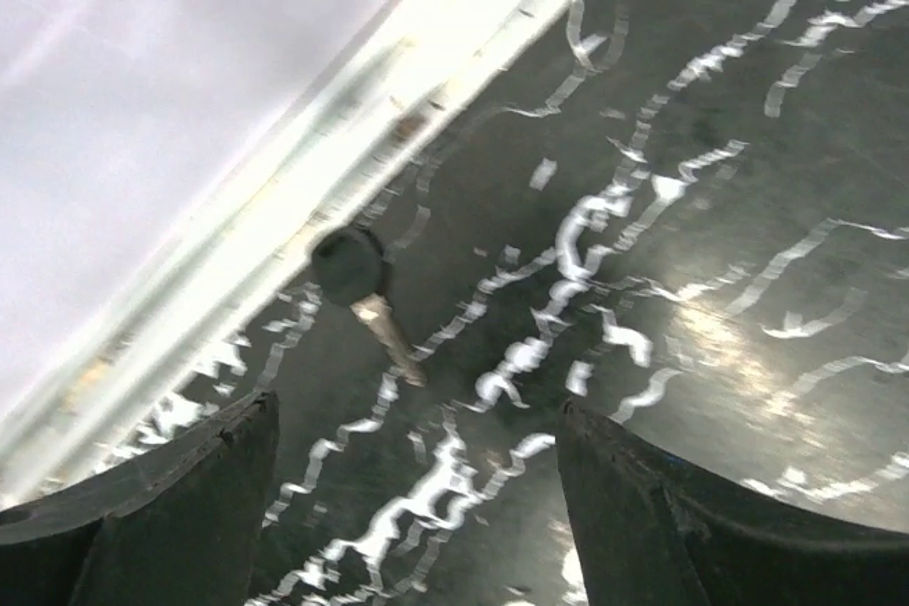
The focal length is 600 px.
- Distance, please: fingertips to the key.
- 8 centimetres
